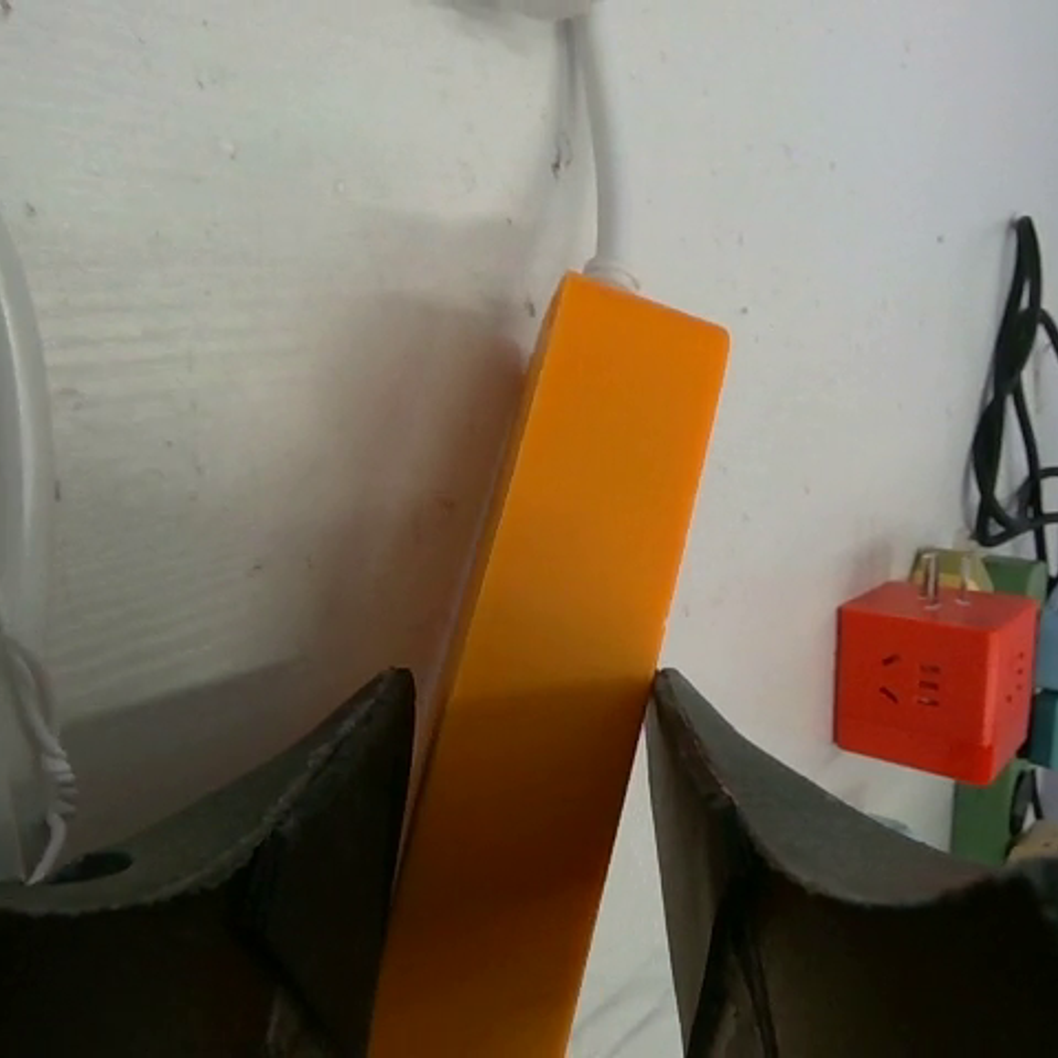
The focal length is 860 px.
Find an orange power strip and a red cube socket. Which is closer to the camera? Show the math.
Orange power strip: at (560, 627), depth ≈ 13.3 cm
Red cube socket: at (933, 666), depth ≈ 31.2 cm
Depths: 13.3 < 31.2
Closer: orange power strip
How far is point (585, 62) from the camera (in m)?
0.194
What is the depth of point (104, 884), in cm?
6.4
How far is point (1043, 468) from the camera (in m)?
0.577
